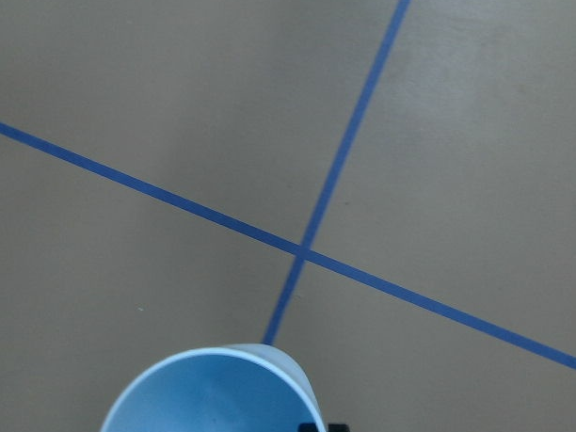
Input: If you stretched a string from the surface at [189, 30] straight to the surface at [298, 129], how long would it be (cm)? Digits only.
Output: 13.9
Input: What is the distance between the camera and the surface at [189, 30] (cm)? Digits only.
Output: 40.4
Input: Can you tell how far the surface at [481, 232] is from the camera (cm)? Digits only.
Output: 39.1
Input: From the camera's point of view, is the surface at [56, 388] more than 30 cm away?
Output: yes
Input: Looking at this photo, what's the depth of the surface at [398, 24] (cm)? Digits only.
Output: 39.8
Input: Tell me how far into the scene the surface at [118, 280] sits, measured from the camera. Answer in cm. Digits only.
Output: 40.0
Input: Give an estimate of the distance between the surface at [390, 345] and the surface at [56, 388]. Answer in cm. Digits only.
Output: 30.8
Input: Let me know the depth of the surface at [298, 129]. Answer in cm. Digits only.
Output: 39.8
